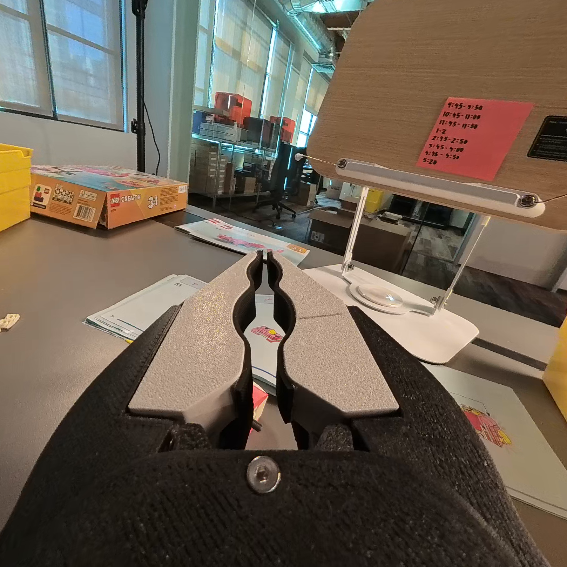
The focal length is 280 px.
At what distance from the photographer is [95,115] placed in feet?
9.056

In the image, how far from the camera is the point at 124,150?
3.100 metres

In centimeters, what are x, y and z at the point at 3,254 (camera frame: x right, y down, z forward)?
(-32.4, -3.4, 30.4)

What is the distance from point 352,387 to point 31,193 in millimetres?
558

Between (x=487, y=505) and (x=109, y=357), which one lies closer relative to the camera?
(x=487, y=505)

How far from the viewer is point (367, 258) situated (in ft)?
9.199

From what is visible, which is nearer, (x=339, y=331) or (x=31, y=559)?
(x=31, y=559)

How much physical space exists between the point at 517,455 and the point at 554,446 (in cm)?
4.3

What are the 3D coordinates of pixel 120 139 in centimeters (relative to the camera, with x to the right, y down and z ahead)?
(-183.7, -162.2, 302.3)

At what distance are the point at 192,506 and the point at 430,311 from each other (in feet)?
1.339

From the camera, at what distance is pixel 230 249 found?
477 millimetres

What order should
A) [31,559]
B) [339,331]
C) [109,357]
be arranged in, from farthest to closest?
1. [109,357]
2. [339,331]
3. [31,559]

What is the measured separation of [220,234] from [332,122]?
26.3 cm

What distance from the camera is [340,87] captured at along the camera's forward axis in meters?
0.385

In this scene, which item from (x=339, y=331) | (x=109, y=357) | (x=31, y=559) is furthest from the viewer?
(x=109, y=357)

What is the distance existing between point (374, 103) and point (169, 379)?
0.411 meters

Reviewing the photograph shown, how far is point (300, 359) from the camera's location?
78 mm

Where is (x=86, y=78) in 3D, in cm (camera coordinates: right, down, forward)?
(-192.7, -199.7, 258.4)

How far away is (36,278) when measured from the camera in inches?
11.00

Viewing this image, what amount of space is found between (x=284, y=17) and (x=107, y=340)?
628.5 centimetres

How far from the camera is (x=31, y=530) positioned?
4.5 centimetres

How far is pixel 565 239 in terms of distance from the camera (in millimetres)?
3188
